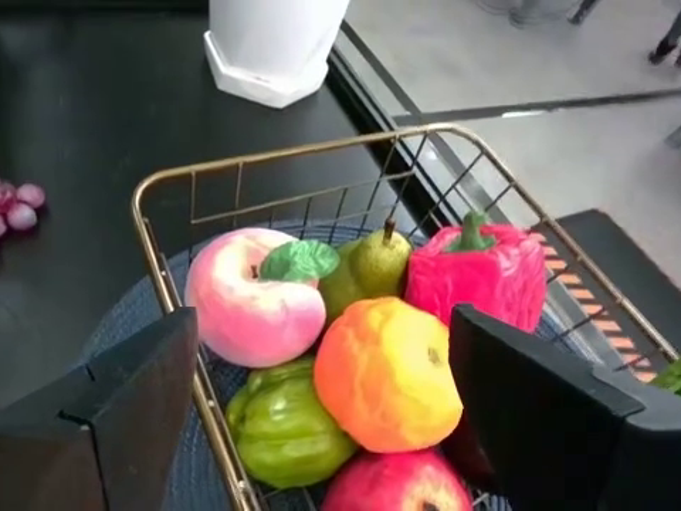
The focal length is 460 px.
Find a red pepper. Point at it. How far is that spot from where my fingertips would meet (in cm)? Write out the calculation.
Where the fingertips would meet: pixel (333, 330), depth ≈ 10.9 cm
Red pepper: pixel (480, 273), depth ≈ 22.8 cm
Ahead = object depth − fingertip depth = 22.8 − 10.9 = 11.9 cm
Right of the fingertips ≈ 8.4 cm
Down from the fingertips ≈ -0.8 cm
Distance = √(ahead² + right² + down²) = √(11.9² + 8.4² + (-0.8)²) = 14.6 cm
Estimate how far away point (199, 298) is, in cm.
22.5
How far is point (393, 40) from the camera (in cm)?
249.9
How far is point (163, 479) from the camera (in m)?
0.084
